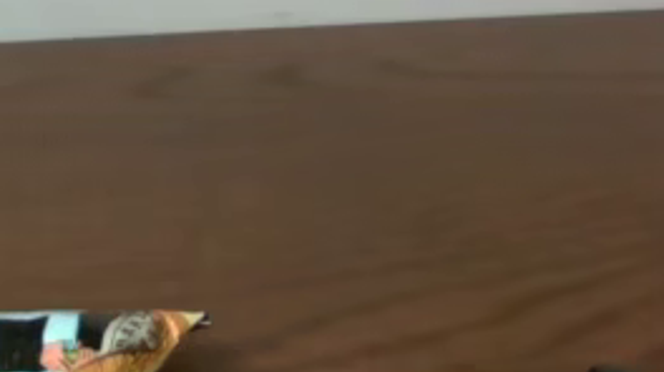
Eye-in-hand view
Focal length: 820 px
The camera sees pixel (270, 182) at a depth of 17.0 inches.
The z-distance from the camera to pixel (335, 144) is 18.5 inches.
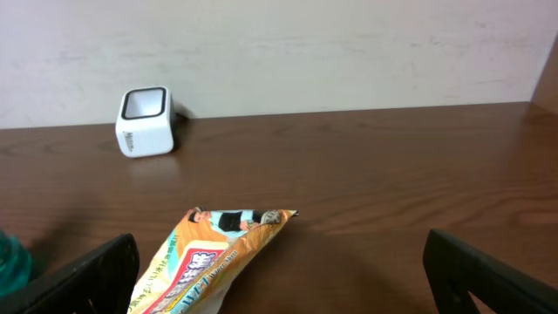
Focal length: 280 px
The camera sees pixel (544, 19) at a depth of 20.4 inches.
The z-distance from the camera to pixel (352, 206) is 13.7 inches.
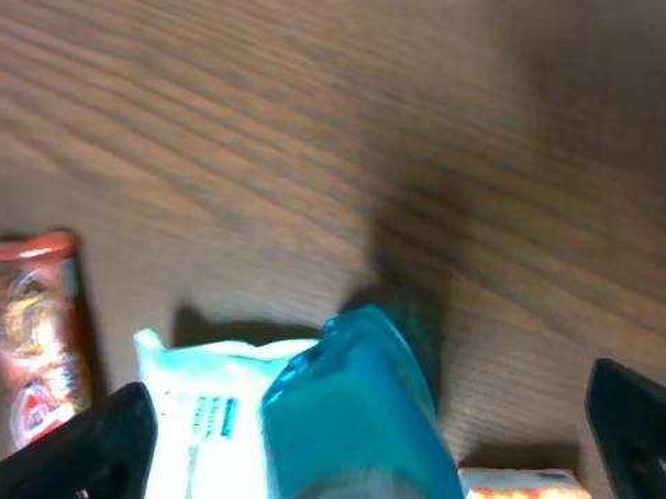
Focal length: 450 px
The camera sees pixel (264, 234) at a depth of 9.0 inches.
The z-distance from the camera to pixel (33, 172) is 9.6 inches.
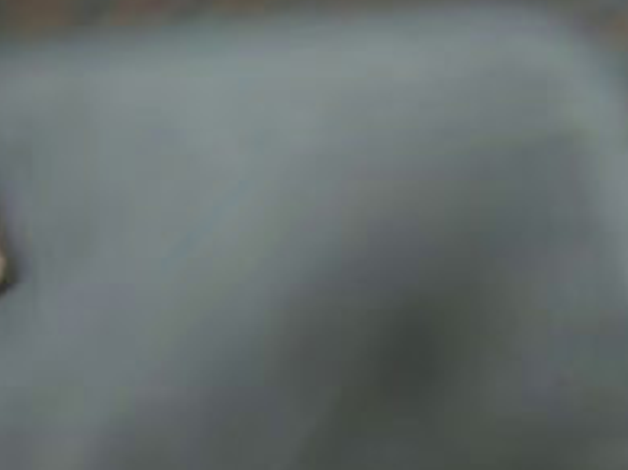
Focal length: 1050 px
The camera sees pixel (159, 101) at a depth of 14.0 inches.
The z-distance from the camera to pixel (407, 404) is 14.5 inches.
